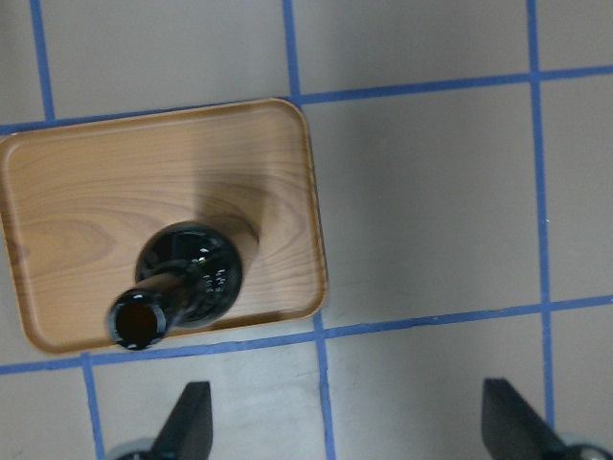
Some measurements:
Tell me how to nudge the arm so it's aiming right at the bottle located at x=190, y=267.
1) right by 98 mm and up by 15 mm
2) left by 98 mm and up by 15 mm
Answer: 2
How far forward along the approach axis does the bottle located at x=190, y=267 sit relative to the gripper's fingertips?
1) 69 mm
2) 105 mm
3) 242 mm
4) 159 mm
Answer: 4
